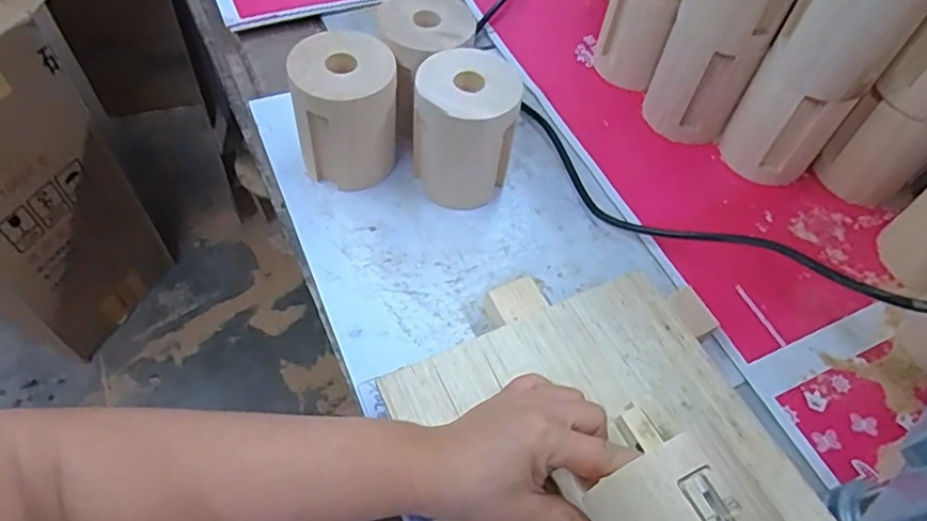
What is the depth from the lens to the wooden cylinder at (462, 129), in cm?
49.0
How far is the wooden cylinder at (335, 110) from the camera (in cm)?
49.0
